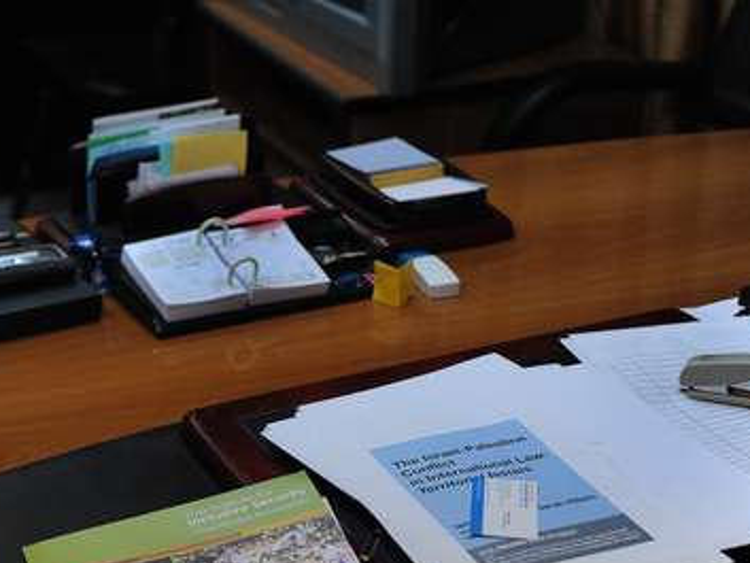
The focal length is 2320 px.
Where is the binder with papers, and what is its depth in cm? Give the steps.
Position in the image: (224, 268)
Opposite edges: (128, 270), (321, 268)
Apparent size = √((321 − 128)² + (270 − 268)²) = 193 px
Real size ≈ 14.9 cm
Depth = focal length × real size ÷ apparent size = 2320 × 14.9 ÷ 193 = 179.1 cm
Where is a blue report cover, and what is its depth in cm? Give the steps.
Position in the image: (508, 459)
Opposite edges: (375, 449), (649, 540)
Apparent size = √((649 − 375)² + (540 − 449)²) = 289 px
Real size ≈ 18.5 cm
Depth = focal length × real size ÷ apparent size = 2320 × 18.5 ÷ 289 = 148.5 cm
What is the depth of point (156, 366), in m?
1.697
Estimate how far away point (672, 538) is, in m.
1.441
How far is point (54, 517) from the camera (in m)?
1.501
